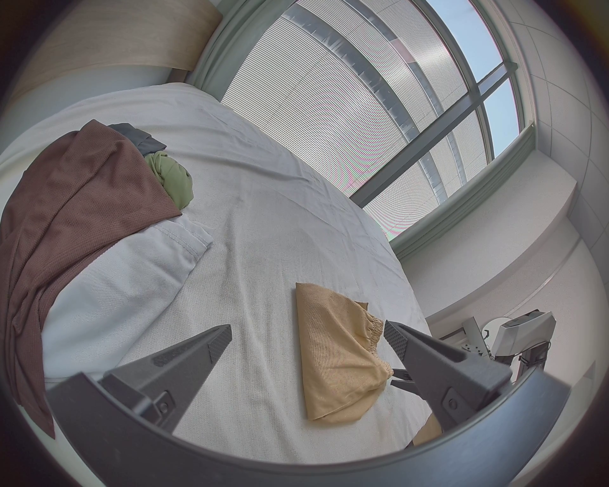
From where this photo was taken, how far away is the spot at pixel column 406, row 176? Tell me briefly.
It's 126.1 cm away.
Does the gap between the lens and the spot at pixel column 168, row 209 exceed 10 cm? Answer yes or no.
yes
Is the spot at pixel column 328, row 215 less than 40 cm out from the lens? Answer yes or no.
no
